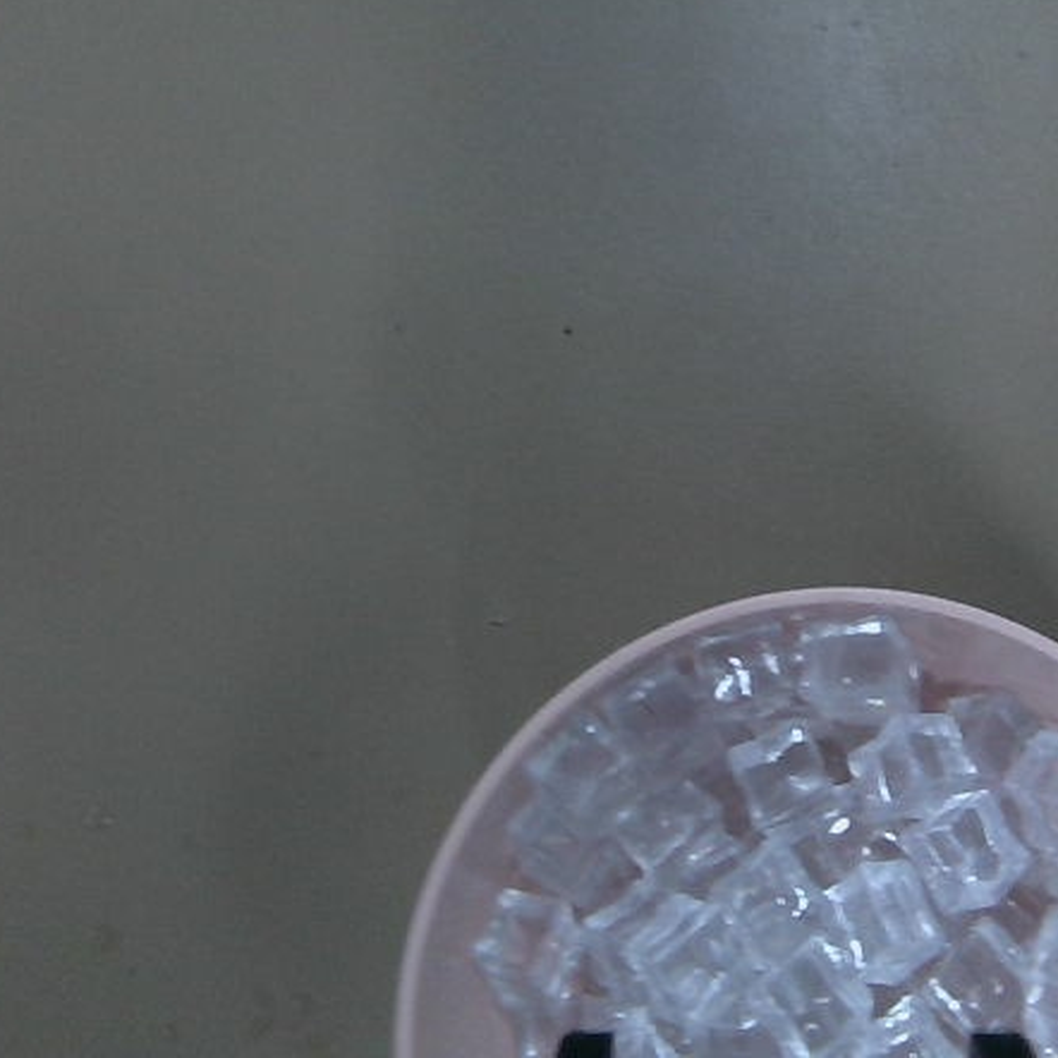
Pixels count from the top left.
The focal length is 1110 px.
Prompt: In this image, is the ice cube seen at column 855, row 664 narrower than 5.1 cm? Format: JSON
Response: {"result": true}

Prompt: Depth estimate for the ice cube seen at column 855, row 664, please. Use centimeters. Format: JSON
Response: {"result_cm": 27.6}

